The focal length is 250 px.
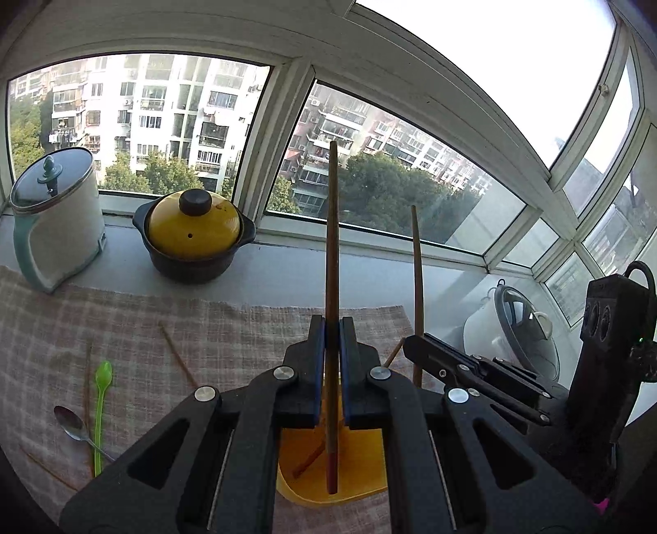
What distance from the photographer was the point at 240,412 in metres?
0.07

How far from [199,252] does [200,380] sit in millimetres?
167

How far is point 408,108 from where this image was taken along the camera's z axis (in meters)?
0.35

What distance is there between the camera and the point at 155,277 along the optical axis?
329 mm

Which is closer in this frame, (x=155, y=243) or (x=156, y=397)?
(x=156, y=397)

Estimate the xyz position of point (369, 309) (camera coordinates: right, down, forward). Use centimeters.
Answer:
(7.5, 9.5, 47.0)

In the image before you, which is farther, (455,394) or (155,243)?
(155,243)

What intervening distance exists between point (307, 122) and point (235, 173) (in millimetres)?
159

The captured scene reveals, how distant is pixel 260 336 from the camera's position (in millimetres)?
345

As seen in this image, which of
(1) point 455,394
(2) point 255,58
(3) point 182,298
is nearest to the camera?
(1) point 455,394

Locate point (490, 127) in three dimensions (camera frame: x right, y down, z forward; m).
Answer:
(0.317, -0.261, 0.377)

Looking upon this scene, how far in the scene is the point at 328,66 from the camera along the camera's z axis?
27.4cm

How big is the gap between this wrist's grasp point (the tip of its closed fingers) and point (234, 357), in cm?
23.8

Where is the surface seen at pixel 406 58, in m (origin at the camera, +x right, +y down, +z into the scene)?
(0.111, -0.290, 0.269)

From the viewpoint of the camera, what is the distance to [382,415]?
0.07 metres

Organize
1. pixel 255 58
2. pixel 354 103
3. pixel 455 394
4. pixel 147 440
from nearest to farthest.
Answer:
pixel 147 440, pixel 455 394, pixel 255 58, pixel 354 103

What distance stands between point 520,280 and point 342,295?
1.12 m

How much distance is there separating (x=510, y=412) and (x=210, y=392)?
0.427 feet

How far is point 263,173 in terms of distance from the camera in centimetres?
39.1

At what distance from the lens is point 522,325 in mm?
434

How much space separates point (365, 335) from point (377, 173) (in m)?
0.32

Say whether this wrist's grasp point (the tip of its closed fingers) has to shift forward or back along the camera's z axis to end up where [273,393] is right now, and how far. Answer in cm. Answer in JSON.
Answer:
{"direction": "back", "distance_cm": 6.2}

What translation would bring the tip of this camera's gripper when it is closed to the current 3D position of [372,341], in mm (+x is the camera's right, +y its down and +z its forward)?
(75, 107, 290)

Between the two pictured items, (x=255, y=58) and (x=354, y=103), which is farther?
(x=354, y=103)

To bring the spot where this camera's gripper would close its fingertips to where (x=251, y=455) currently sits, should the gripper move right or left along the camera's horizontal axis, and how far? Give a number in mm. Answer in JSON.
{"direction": "left", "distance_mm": 19}

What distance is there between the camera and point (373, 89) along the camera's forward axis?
319 mm

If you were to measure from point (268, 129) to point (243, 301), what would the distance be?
26.9 cm
